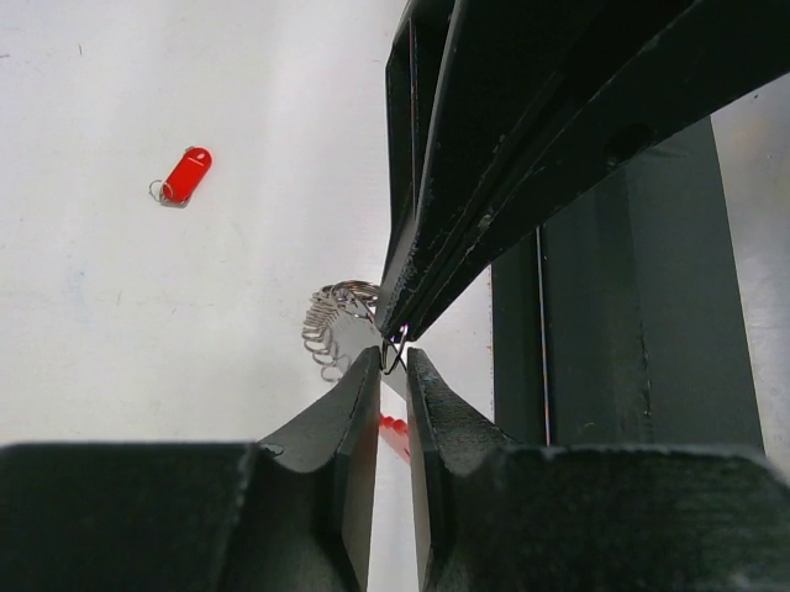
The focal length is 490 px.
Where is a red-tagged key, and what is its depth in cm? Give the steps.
Location: (177, 190)
Endpoints: (167, 204), (203, 148)
Size in the image = sqrt((203 - 167)**2 + (204 - 148)**2) = 67 px
Actual size ~ 5.2 cm
Depth = focal length * actual size / size in the image = 490 * 5.2 / 67 = 38.0 cm
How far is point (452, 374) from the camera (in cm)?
32.4
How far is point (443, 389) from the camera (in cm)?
10.9
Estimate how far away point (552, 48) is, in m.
0.076
